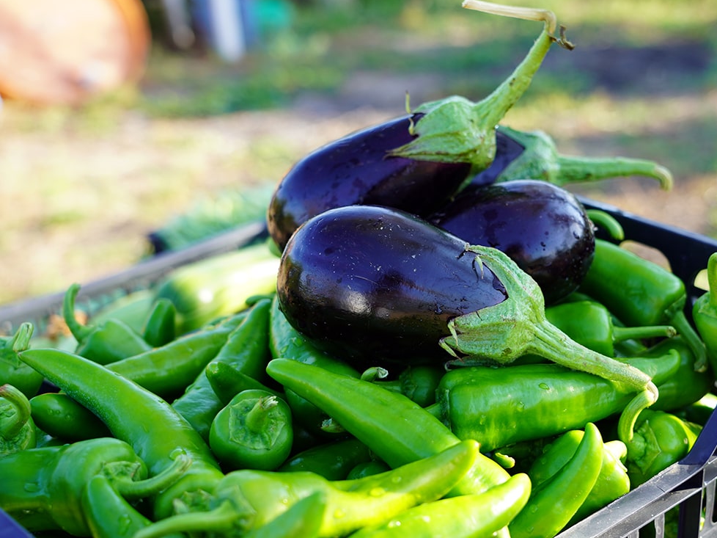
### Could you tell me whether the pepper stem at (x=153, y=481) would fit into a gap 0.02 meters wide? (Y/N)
Y

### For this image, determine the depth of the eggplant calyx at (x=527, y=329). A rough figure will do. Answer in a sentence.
The camera is 0.67 meters from the eggplant calyx at (x=527, y=329).

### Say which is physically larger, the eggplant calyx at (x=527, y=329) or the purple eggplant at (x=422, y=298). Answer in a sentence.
The purple eggplant wins.

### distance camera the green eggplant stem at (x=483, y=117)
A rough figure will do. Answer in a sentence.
It's about 0.76 meters away.

